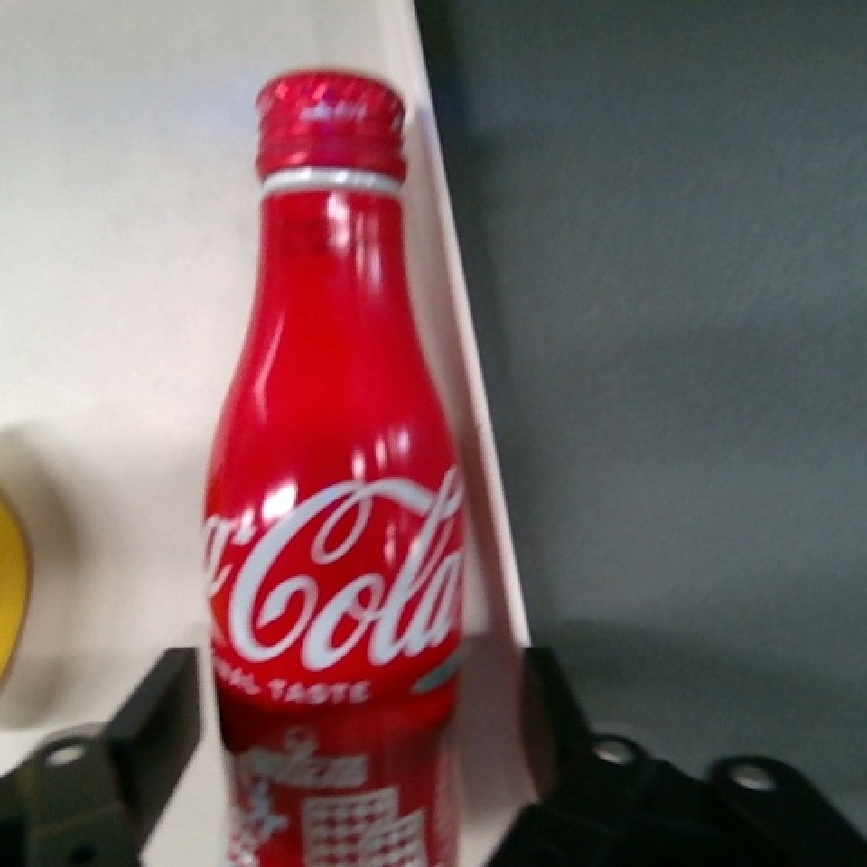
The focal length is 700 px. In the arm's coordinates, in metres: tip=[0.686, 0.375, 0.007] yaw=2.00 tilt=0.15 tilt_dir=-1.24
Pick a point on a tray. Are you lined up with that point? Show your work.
Tray: pixel (80, 215)
Going straight down, the gripper lands at: (351, 673)
Error right in the image ~ -0.072 m
Error up in the image ~ 0.108 m
Image right, in the arm's axes = (cos(yaw), sin(yaw)) = (cos(2.00), sin(2.00)) = (-0.416, 0.909)
Image up, in the arm's axes = (-sin(yaw), cos(yaw)) = (-0.909, -0.416)
Move = error right * image right + error up * image up = -0.072 * (-0.416, 0.909) + 0.108 * (-0.909, -0.416) = (-0.068, -0.110) m
Target = tip + move = (0.686, 0.375) + (-0.068, -0.110) = (0.618, 0.265) m
Distance to move = sqrt((-0.068)**2 + (-0.110)**2) = 0.129 m
Lined up (within 0.02 m)? 0.129 >= 0.02, so no
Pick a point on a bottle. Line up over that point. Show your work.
Bottle: pixel (338, 544)
Going straight down, the gripper lands at: (351, 673)
Error right in the image ~ 0.005 m
Error up in the image ~ 0.036 m
Image right, in the arm's axes = (cos(yaw), sin(yaw)) = (cos(2.00), sin(2.00)) = (-0.416, 0.909)
Image up, in the arm's axes = (-sin(yaw), cos(yaw)) = (-0.909, -0.416)
Move = error right * image right + error up * image up = 0.005 * (-0.416, 0.909) + 0.036 * (-0.909, -0.416) = (-0.035, -0.010) m
Target = tip + move = (0.686, 0.375) + (-0.035, -0.010) = (0.651, 0.365) m
Distance to move = sqrt((-0.035)**2 + (-0.010)**2) = 0.036 m
Already lined up (within 0.02 m)? 0.036 >= 0.02, so no
